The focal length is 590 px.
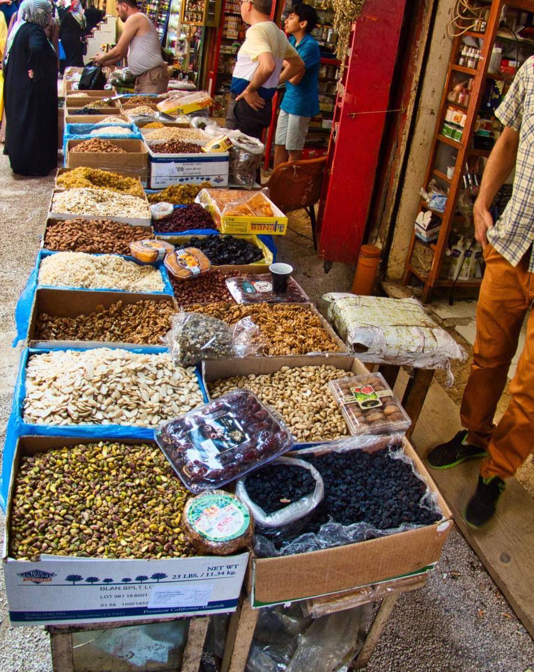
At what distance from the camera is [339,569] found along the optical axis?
1.67m

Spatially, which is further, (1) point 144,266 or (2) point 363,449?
(1) point 144,266

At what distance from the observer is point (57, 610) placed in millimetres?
1524

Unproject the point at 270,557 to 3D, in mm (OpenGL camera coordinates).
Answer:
(11, -588, -1616)

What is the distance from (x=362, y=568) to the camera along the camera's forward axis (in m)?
1.70

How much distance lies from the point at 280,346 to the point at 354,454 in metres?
0.62

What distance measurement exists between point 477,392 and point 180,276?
1521 millimetres

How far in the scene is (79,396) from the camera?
1959mm

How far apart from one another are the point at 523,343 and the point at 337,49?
2.54 m

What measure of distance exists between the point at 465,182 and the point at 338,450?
266 centimetres

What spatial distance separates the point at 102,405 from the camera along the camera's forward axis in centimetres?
195

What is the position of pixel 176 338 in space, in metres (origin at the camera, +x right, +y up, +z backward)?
(-0.35, -0.01, -2.29)

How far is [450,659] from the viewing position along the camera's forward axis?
208 cm

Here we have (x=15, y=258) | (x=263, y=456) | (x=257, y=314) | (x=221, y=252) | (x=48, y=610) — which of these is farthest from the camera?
(x=15, y=258)

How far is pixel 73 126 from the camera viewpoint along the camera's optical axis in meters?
4.99

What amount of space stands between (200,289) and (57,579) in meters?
1.73

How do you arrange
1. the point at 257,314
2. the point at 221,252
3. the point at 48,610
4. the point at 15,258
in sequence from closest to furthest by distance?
the point at 48,610
the point at 257,314
the point at 221,252
the point at 15,258

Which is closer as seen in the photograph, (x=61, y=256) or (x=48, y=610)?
(x=48, y=610)

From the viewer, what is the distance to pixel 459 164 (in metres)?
3.90

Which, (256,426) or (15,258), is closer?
(256,426)

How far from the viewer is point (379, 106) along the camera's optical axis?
4.35m

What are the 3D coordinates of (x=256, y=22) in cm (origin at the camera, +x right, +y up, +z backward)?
(-8, 244, -450)

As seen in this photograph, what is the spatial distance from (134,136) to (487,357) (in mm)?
3280
